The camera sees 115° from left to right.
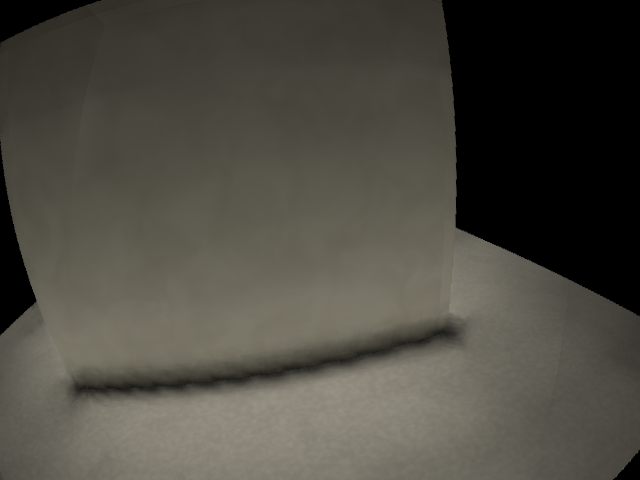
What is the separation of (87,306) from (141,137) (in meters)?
1.20

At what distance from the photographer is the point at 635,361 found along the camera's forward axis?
1491mm

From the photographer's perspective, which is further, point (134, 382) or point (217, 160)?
point (134, 382)

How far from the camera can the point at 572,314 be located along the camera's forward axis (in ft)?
7.58

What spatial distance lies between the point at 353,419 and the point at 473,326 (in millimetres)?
1406

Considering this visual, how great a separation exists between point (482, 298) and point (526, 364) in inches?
42.21

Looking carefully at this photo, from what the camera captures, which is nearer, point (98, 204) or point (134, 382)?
point (98, 204)

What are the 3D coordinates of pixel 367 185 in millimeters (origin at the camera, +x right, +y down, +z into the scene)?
(297, -340, 1952)

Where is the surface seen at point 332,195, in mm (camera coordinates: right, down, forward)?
(76, -271, 1920)

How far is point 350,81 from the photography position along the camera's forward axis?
174.5 cm

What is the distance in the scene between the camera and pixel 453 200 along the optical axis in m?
2.13

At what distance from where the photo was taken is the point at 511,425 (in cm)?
141.9

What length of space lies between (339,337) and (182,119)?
5.830 feet

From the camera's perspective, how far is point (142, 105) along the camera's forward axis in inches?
59.55

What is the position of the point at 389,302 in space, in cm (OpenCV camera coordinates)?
(50.3, 45.2, 223.5)

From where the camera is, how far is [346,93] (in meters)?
1.76

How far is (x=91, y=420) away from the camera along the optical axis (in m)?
1.58

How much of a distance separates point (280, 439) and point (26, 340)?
325.9cm

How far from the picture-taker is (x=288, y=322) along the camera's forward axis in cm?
209.5

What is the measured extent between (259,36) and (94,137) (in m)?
1.14

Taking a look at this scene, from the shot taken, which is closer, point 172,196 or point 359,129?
point 172,196
